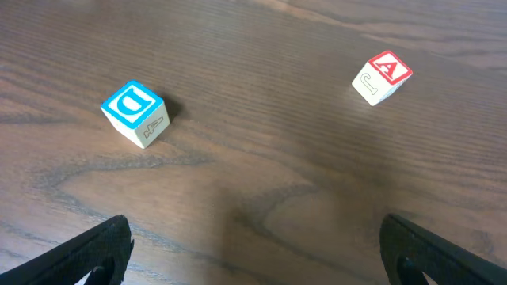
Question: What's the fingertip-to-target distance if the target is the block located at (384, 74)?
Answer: ~18.1 cm

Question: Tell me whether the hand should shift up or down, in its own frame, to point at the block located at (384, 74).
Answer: up

